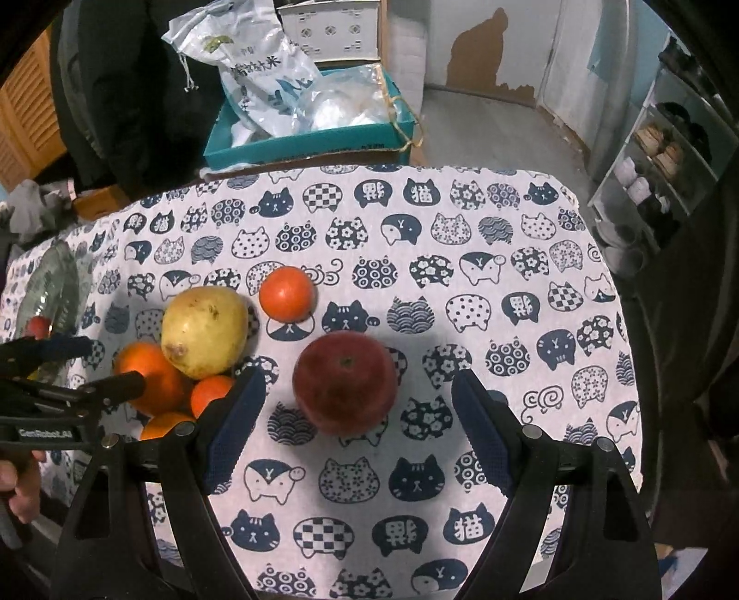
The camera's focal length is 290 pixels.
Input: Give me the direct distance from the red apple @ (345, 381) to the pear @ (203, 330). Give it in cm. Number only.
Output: 10.4
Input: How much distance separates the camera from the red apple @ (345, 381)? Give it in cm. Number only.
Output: 15.9
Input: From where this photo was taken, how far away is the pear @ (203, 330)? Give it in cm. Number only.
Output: 17.6
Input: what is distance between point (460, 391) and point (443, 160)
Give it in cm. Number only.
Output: 98.9
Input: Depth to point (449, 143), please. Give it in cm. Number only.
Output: 94.9
